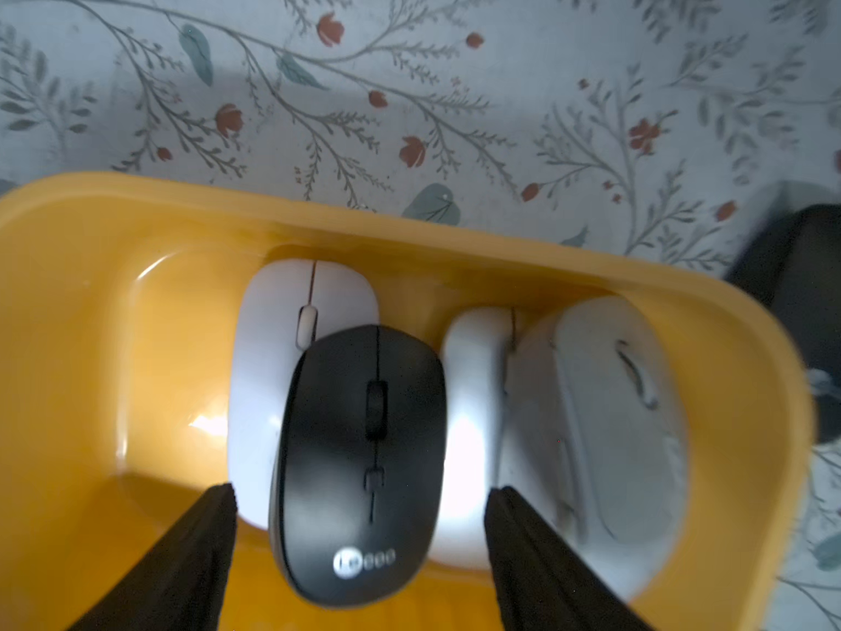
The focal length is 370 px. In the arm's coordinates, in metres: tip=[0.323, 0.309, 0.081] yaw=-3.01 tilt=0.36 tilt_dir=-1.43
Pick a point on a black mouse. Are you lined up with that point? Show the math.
Black mouse: pixel (362, 456)
Spot straight below the gripper: (368, 464)
Error right in the picture ≈ -0.002 m
Error up in the picture ≈ 0.002 m
Picture right, in the arm's axes = (cos(yaw), sin(yaw)) = (cos(-3.01), sin(-3.01)) = (-0.991, -0.131)
Picture up, in the arm's axes = (-sin(yaw), cos(yaw)) = (0.131, -0.991)
Move = error right × picture right + error up × picture up = -0.002 × (-0.991, -0.131) + 0.002 × (0.131, -0.991) = (0.002, -0.002) m
New position = tip + move = (0.323, 0.309) + (0.002, -0.002) = (0.325, 0.307) m
Distance to move = √(0.002² + (-0.002)²) = 0.003 m
Lined up (within 0.02 m)? 0.003 < 0.02, so yes
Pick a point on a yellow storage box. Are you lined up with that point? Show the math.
Yellow storage box: pixel (25, 314)
Spot straight below the gripper: (368, 464)
Error right in the picture ≈ -0.108 m
Error up in the picture ≈ 0.042 m
Picture right, in the arm's axes = (cos(yaw), sin(yaw)) = (cos(-3.01), sin(-3.01)) = (-0.991, -0.131)
Picture up, in the arm's axes = (-sin(yaw), cos(yaw)) = (0.131, -0.991)
Move = error right × picture right + error up × picture up = -0.108 × (-0.991, -0.131) + 0.042 × (0.131, -0.991) = (0.113, -0.027) m
New position = tip + move = (0.323, 0.309) + (0.113, -0.027) = (0.436, 0.282) m
Distance to move = √(0.113² + (-0.027)²) = 0.116 m
Lined up (within 0.02 m)? 0.116 ≥ 0.02, so no
